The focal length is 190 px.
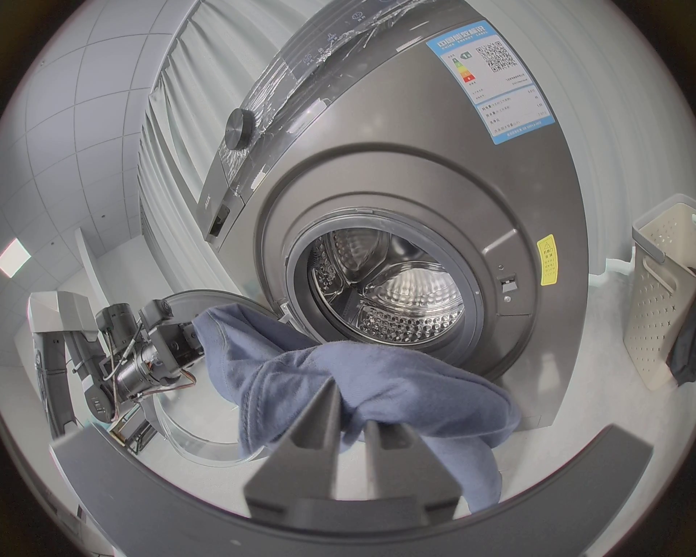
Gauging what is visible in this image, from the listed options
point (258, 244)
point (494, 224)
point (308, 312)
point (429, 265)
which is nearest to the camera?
point (494, 224)

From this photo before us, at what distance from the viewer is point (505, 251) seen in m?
0.156

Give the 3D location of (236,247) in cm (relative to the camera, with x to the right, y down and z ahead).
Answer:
(-23.0, -6.2, 34.8)

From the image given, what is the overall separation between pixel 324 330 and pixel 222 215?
31.5cm

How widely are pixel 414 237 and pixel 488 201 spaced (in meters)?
0.082

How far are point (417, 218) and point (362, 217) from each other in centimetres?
6.1

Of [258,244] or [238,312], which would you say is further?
[258,244]

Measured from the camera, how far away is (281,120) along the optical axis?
0.171 m

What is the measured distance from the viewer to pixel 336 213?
22.0cm

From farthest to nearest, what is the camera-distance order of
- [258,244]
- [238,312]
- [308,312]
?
[308,312], [258,244], [238,312]

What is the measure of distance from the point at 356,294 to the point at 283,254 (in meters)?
0.377

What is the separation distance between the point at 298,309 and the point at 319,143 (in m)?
0.288

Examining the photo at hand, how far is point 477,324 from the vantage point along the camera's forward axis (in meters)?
0.207

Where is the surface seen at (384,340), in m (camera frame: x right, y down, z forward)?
(0.085, 0.150, 0.435)

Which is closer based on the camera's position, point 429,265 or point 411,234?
point 411,234

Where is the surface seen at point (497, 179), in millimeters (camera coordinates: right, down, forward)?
(130, -86, 125)

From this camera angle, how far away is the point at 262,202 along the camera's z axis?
0.828ft

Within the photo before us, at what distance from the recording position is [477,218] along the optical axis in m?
0.156

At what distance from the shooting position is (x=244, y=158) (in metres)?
0.213

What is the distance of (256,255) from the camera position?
0.331 meters

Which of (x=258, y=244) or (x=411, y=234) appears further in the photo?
(x=258, y=244)

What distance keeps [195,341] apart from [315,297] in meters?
0.265

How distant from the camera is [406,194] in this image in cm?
17.9
